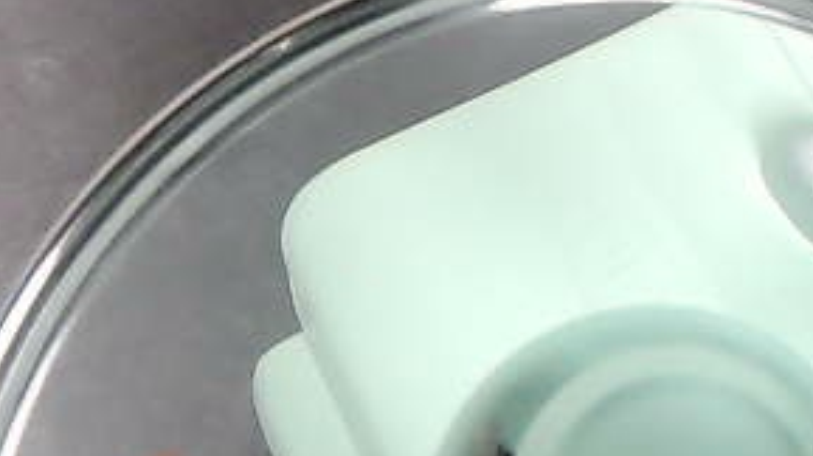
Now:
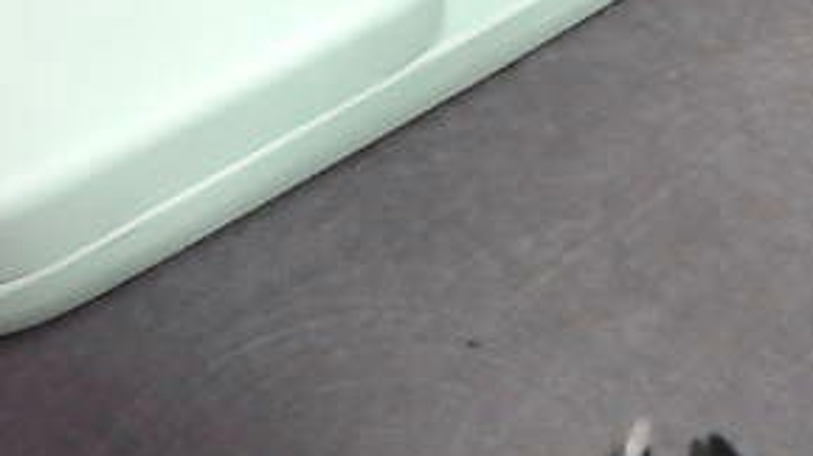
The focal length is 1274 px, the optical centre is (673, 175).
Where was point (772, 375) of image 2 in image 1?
out of view
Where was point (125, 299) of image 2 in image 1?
out of view
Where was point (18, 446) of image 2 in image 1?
out of view
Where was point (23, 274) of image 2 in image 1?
out of view
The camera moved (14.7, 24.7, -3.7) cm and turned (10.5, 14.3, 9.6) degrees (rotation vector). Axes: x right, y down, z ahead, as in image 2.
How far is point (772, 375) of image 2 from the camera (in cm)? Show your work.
Match in image 1: out of view, so can't triangulate
Depth: about 41.4 cm
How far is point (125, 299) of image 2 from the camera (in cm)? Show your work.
Match in image 1: out of view, so can't triangulate
Depth: about 38.0 cm
